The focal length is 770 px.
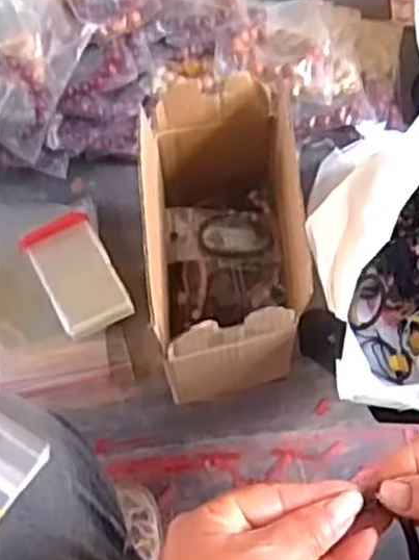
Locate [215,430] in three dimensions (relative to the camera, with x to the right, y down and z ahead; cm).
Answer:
(0.7, 15.8, 80.5)

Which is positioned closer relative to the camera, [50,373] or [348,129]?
[50,373]

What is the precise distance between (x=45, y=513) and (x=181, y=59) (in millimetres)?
497

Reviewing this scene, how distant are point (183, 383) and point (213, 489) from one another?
284mm

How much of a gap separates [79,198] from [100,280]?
0.10 meters

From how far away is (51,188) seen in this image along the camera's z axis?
2.635ft

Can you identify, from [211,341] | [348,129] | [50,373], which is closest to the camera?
[211,341]

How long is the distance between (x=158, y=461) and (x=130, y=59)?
417 mm

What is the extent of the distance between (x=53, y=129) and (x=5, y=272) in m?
0.14

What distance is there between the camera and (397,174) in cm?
59.3

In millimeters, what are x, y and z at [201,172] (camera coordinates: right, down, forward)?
(-6, -96, 711)

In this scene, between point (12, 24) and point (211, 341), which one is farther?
point (12, 24)

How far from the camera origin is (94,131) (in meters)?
0.77

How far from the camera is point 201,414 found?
761mm

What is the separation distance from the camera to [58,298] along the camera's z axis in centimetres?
74.1

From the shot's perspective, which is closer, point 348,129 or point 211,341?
point 211,341

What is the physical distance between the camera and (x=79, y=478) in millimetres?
447

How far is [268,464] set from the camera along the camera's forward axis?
33.17 inches

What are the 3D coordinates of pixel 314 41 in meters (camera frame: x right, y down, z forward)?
(0.103, -0.230, 0.769)

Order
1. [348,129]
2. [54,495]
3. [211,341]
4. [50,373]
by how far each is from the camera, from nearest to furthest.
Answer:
[54,495] < [211,341] < [50,373] < [348,129]

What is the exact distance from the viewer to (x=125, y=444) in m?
0.83

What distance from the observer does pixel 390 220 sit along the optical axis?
23.14 inches

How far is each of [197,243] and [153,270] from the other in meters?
0.10
